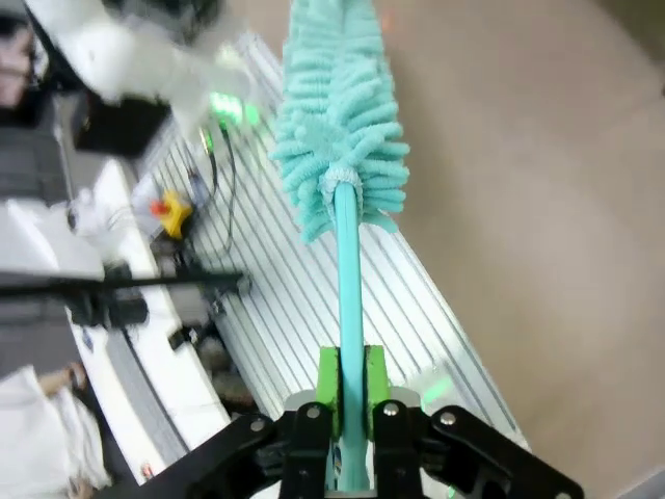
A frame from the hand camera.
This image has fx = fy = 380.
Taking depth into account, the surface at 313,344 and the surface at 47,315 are 343 cm apart.
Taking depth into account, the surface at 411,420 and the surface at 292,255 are 63 cm apart.
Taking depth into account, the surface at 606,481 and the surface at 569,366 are 19 cm apart.
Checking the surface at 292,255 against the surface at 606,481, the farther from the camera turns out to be the surface at 292,255.
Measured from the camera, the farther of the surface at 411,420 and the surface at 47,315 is the surface at 47,315.
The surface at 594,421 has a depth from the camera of 36 cm.
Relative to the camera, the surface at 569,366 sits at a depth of 38 cm.
